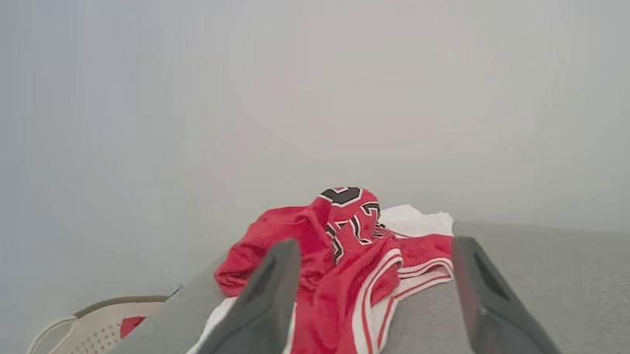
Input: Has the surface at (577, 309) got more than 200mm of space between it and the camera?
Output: yes
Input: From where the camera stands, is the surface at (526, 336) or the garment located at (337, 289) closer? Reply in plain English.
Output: Depth-wise, of the surface at (526, 336) and the garment located at (337, 289), the nearer is the surface at (526, 336).
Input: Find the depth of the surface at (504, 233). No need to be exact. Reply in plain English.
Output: The picture puts the surface at (504, 233) at a depth of 421mm.
